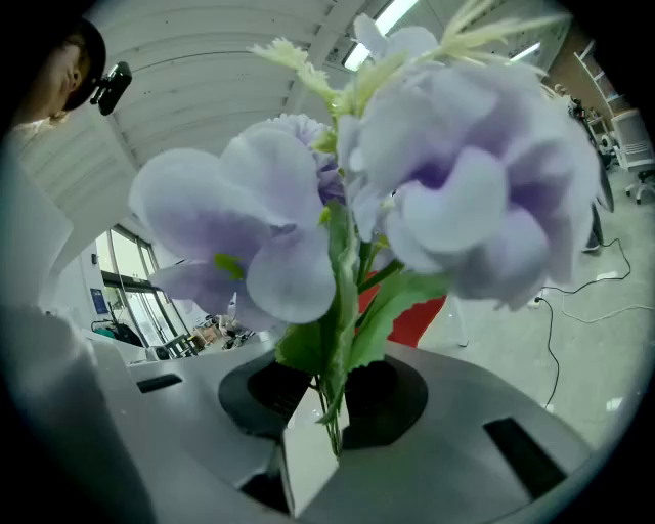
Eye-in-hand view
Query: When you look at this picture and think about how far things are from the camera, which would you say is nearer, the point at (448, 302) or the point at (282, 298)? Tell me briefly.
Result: Should be the point at (282, 298).
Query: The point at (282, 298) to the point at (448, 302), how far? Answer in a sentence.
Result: I get 103.7 cm.
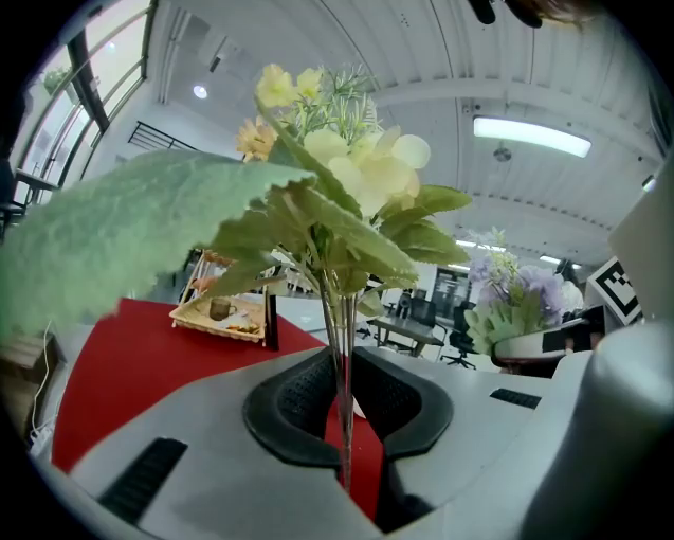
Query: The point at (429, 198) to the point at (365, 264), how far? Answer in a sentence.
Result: I get 6.5 cm.
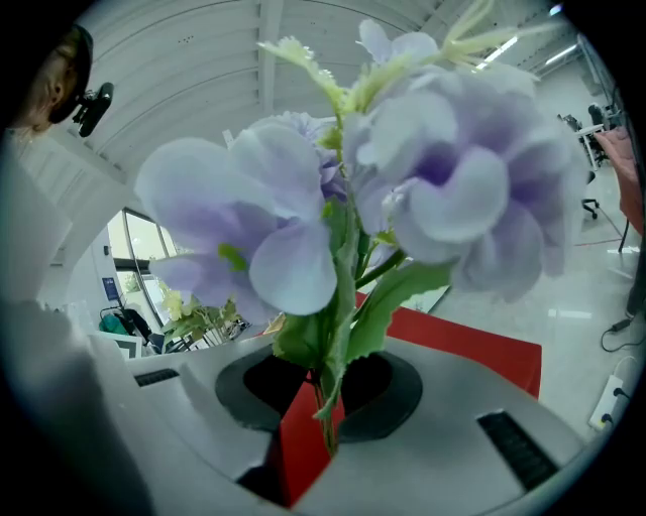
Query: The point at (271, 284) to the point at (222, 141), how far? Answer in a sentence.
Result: I get 127.3 cm.
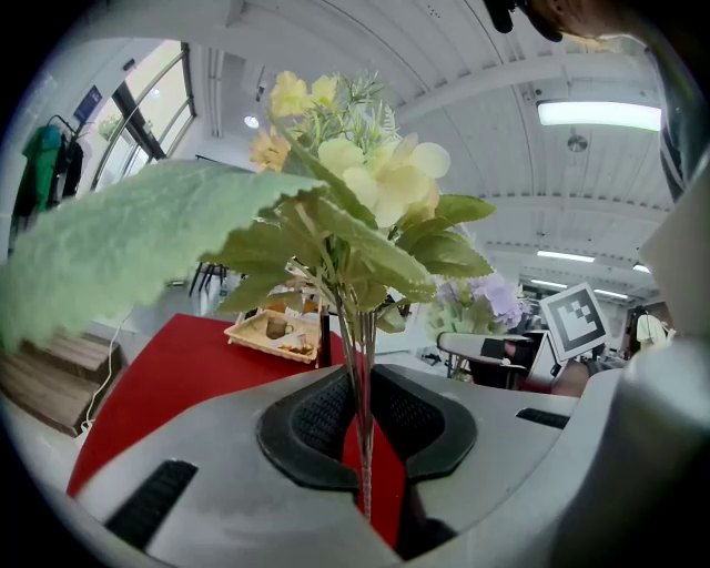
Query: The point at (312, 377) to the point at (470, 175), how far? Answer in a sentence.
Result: I get 292.7 cm.
